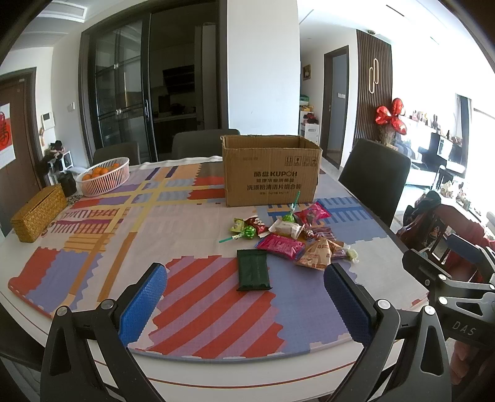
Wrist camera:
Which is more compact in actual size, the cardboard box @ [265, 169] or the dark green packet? the dark green packet
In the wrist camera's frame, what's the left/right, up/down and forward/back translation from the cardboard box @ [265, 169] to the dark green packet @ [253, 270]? left 3.3 cm; down 19.0 cm; back 12.4 cm
